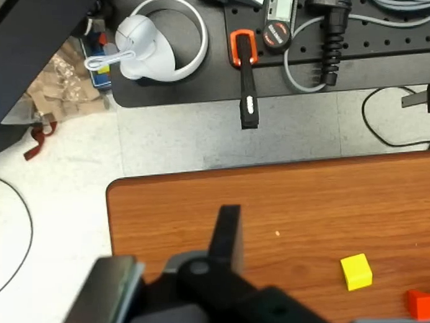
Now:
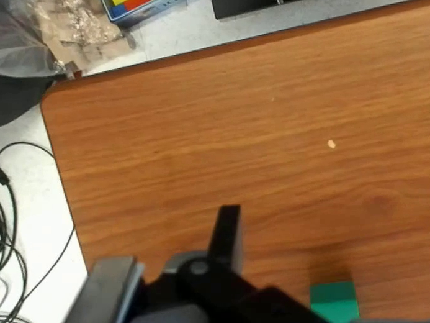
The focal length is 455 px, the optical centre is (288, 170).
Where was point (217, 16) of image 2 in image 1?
hidden
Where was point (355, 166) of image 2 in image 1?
[289, 247]
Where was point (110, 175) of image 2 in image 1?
[143, 238]
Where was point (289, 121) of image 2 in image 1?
[255, 218]
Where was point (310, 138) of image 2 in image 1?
[266, 228]
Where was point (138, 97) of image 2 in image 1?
[168, 194]
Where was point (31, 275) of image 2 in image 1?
out of view
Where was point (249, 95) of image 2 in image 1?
[235, 201]
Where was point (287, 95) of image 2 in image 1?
[256, 204]
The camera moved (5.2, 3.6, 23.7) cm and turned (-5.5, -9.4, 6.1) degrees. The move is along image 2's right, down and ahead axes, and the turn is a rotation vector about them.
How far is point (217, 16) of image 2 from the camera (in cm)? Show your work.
In image 1: hidden, so can't triangulate
Depth ≈ 100.6 cm
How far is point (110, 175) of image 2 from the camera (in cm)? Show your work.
In image 1: (143, 238)
Lens distortion: small
Without the rotation = (143, 238) rotated by (5.5, 9.4, -6.1) degrees = (228, 203)
Disparity in x = 228 - 110 = 118 px
Pixels from centre = 228 - 288 = -60 px
Depth = (focal length × move right - pixels from centre × move ahead) / disparity = (455 × 5.2 - (-60) × 23.7) / 118 = (2366 - (-1422)) / 118 = 3788 / 118 = 32.1 cm
